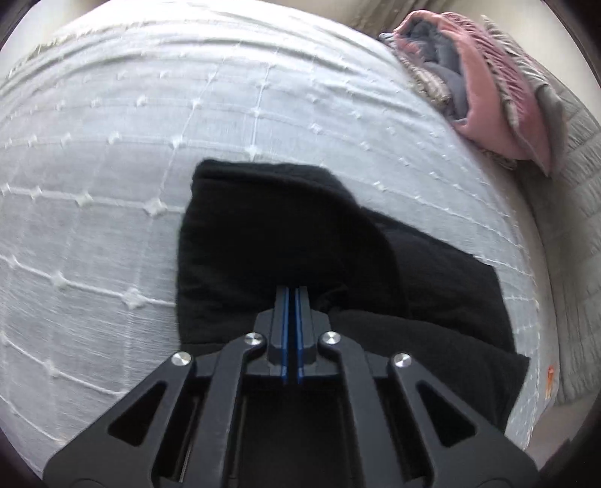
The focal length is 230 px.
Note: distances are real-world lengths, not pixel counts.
> How far is the point at (147, 289) from the point at (328, 115)? No need to be exact. Reply in plain English.
My estimate is 273mm.
> Find the black garment. Give the pixel, then the depth in millimeters. Don't guess: give "null" if it isn't shown.
(263, 233), 123mm
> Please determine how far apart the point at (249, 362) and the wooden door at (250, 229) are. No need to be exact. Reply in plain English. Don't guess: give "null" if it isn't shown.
null
